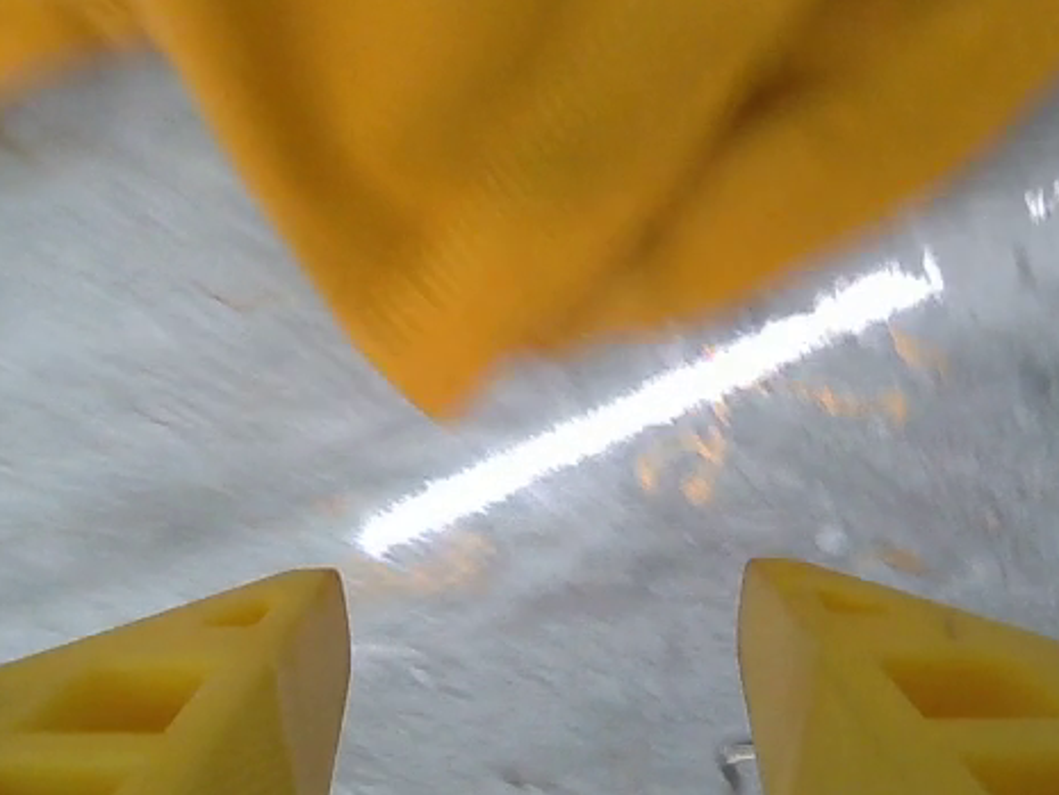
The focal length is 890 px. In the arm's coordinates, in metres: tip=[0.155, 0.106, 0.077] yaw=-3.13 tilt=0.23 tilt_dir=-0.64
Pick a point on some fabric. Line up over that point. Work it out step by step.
Fabric: pixel (549, 14)
Spot straight below the gripper: (615, 350)
Error right in the image ≈ -0.010 m
Error up in the image ≈ 0.059 m
Image right, in the arm's axes = (cos(yaw), sin(yaw)) = (cos(-3.13), sin(-3.13)) = (-1.000, -0.012)
Image up, in the arm's axes = (-sin(yaw), cos(yaw)) = (0.012, -1.000)
Move = error right × image right + error up × image up = -0.010 × (-1.000, -0.012) + 0.059 × (0.012, -1.000) = (0.011, -0.059) m
New position = tip + move = (0.155, 0.106) + (0.011, -0.059) = (0.166, 0.047) m
Distance to move = √(0.011² + (-0.059)²) = 0.060 m
Lined up to begin with (within 0.02 m)? 0.060 ≥ 0.02, so no
